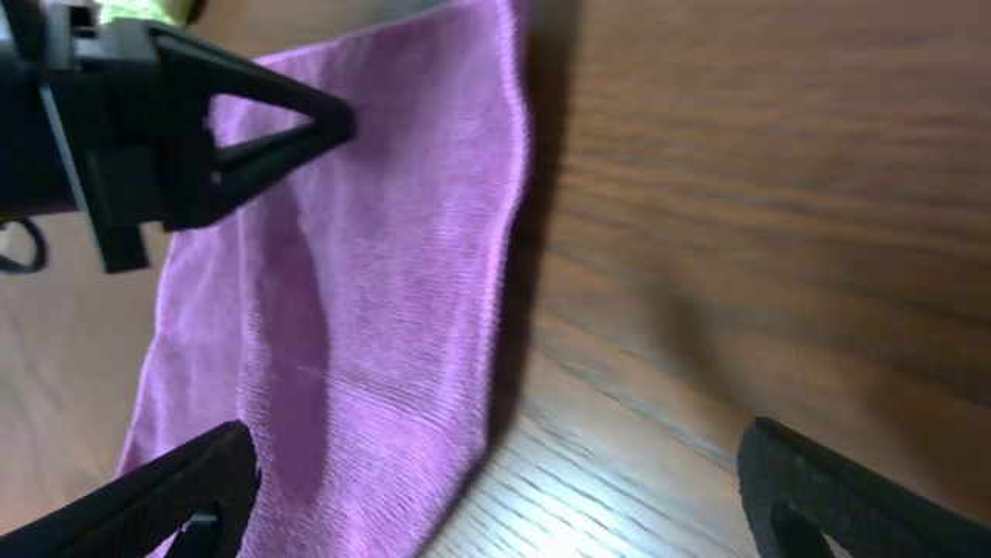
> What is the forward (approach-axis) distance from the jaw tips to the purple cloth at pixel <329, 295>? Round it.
14 centimetres
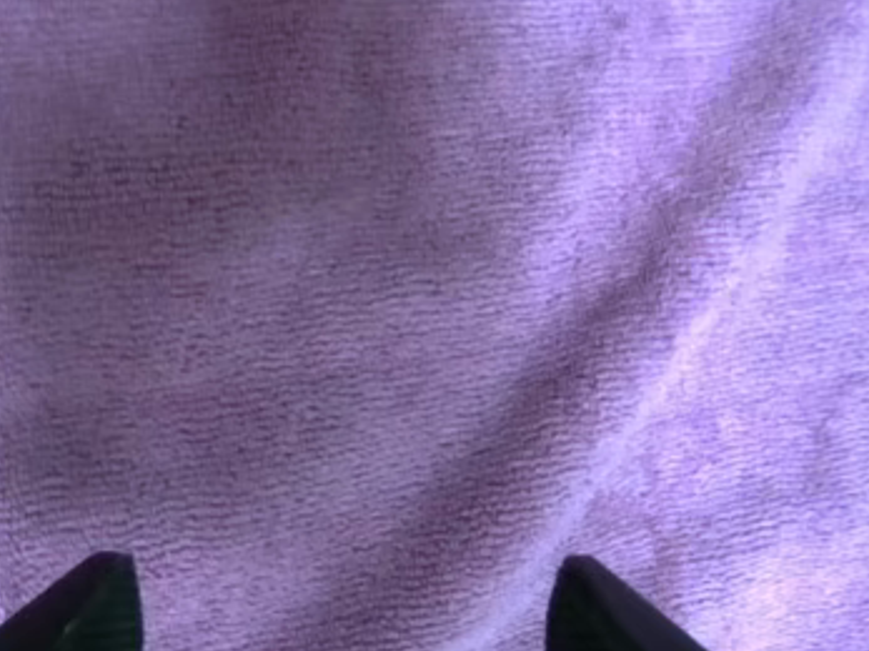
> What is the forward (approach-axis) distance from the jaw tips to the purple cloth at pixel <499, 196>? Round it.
10 centimetres
